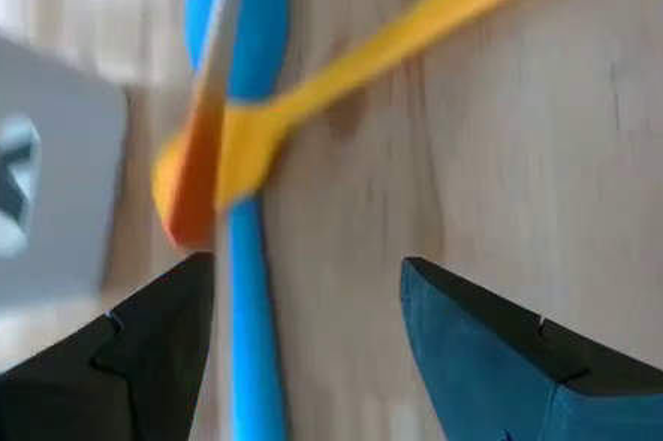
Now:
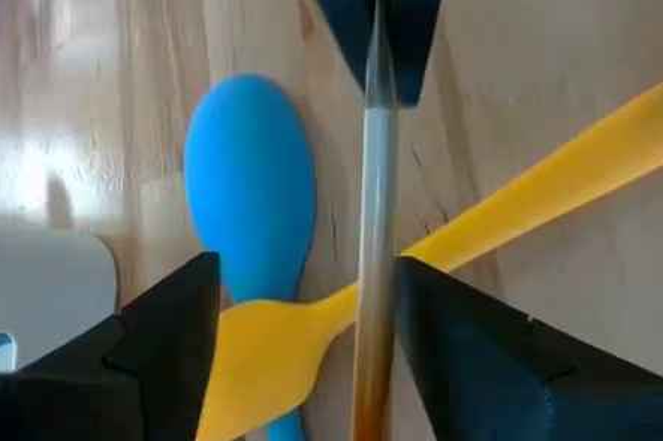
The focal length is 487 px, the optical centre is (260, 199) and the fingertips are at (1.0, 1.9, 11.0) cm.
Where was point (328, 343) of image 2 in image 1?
[284, 132]
